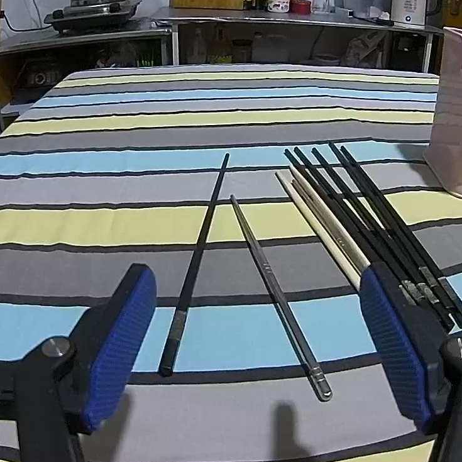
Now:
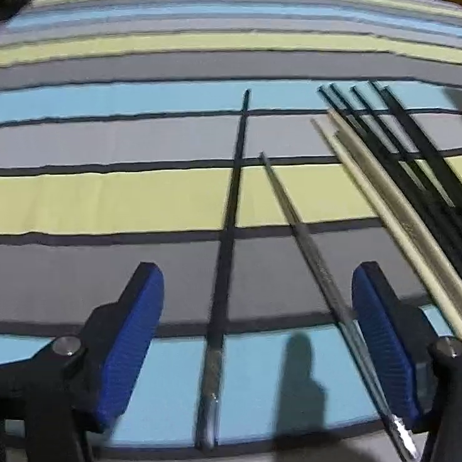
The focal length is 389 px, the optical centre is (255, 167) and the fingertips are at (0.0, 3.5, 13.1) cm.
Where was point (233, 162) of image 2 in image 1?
[209, 202]
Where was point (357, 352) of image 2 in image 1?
[287, 322]
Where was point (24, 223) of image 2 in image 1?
[53, 238]
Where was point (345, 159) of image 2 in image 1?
[296, 199]
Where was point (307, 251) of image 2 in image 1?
[257, 257]
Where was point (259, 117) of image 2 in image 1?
[234, 172]
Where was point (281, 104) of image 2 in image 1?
[252, 163]
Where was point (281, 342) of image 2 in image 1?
[231, 313]
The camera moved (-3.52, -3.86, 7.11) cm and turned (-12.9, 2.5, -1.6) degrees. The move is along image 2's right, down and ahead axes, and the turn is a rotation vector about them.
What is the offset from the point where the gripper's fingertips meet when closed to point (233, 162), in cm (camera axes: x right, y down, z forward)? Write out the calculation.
Same point in image 1: (209, 202)
Lens distortion: small
Corrected for the turn = (209, 202) rotated by (12.9, -2.5, 1.6) degrees = (192, 112)
Parallax in y = 112 - 162 = -50 px
Pixels from centre = 112 - 167 = -55 px
Depth = (focal length * move down - pixels from centre * move ahead) / parallax = (389 * (-3.86) - (-55) * 7.11) / (-50) = (-1501.54 - (-391.05)) / (-50) = -1110.49 / (-50) = 22.2 cm
Right of the camera = (x - centre x) * depth / focal length = (233 - 255) * 22.2 / 389 = -1.3 cm
Down from the camera = (y - centre y) * depth / focal length = (162 - 167) * 22.2 / 389 = -0.3 cm
From the fingertips = (right, down, depth) - fingertips = (-1.3, -0.3, 22.2) - (0.0, 3.5, 13.1) = (-1.3, -3.8, 9.1) cm
If I closed now, would that point be between the fingertips? no
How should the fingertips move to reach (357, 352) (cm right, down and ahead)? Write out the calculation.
Same point in image 1: (287, 322)
Lens distortion: too large to triangulate
Estimated depth: about 14.2 cm
Right of the camera: about 4.2 cm
Down from the camera: about 7.6 cm
From the fingertips = (right, down, depth) - fingertips = (4.2, 7.6, 14.2) - (0.0, 3.5, 13.1) = (4.2, 4.1, 1.1) cm
If I closed now, would that point be between the fingertips? no
